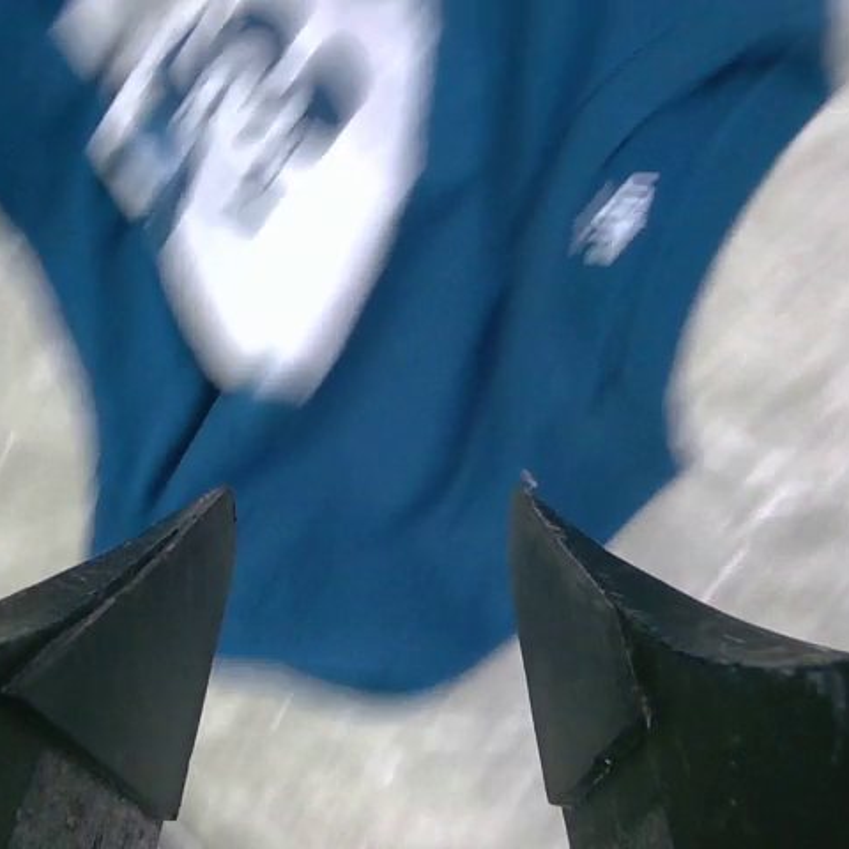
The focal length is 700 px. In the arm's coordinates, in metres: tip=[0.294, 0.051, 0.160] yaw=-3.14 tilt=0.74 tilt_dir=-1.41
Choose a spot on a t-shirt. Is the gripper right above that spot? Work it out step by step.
T-shirt: at (520, 319)
Going straight down, the gripper lands at: (429, 419)
Error right in the image: about 0.035 m
Error up in the image: about 0.040 m
Image right, in the arm's axes = (cos(yaw), sin(yaw)) = (cos(-3.14), sin(-3.14)) = (-1.000, -0.002)
Image up, in the arm's axes = (-sin(yaw), cos(yaw)) = (0.002, -1.000)
Move = error right * image right + error up * image up = 0.035 * (-1.000, -0.002) + 0.040 * (0.002, -1.000) = (-0.035, -0.040) m
Goal = tip + move = (0.294, 0.051) + (-0.035, -0.040) = (0.259, 0.011) m
Distance to move = sqrt((-0.035)^2 + (-0.040)^2) = 0.053 m
Lined up (within 0.02 m)? 0.053 >= 0.02, so no
